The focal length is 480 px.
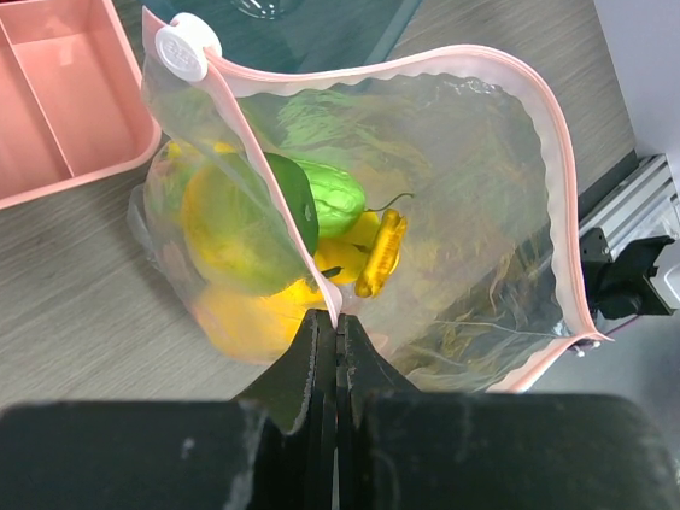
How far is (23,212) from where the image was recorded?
14.02 inches

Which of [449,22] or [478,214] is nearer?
[478,214]

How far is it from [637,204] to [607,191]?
66 millimetres

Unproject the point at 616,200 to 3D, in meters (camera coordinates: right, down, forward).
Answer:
(0.414, -0.081, 0.699)

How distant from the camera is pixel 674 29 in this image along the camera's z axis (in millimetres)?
641

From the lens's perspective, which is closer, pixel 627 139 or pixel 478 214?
pixel 478 214

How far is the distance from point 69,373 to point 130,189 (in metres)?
0.154

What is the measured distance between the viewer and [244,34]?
0.431m

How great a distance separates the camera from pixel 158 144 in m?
0.352

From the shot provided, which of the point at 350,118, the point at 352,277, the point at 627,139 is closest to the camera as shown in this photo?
the point at 350,118

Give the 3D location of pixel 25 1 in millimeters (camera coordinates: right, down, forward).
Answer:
(-197, -159, 299)

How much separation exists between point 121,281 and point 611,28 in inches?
28.80

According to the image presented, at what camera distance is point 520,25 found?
0.597 m

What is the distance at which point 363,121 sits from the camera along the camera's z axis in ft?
0.727

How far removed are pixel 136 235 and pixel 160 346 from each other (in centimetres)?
9.6

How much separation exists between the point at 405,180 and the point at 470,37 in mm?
392

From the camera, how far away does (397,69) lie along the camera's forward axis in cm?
18.2

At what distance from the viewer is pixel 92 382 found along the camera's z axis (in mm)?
379

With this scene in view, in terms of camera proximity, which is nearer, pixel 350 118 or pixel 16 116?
pixel 350 118

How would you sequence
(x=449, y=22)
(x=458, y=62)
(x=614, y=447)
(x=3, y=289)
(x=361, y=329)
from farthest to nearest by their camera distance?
(x=449, y=22), (x=3, y=289), (x=458, y=62), (x=361, y=329), (x=614, y=447)

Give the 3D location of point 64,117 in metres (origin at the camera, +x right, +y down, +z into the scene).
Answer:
(-0.213, -0.106, 0.366)

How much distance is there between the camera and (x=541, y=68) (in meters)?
0.618

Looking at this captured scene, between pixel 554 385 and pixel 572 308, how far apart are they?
0.512 m
